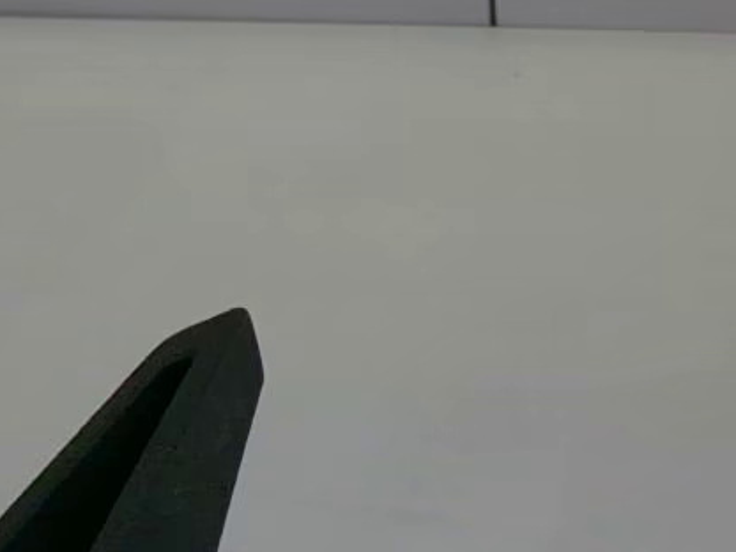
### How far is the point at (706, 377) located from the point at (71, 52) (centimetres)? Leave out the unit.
45.6

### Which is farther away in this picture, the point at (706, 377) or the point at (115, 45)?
point at (115, 45)

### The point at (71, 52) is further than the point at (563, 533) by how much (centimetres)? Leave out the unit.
35.1

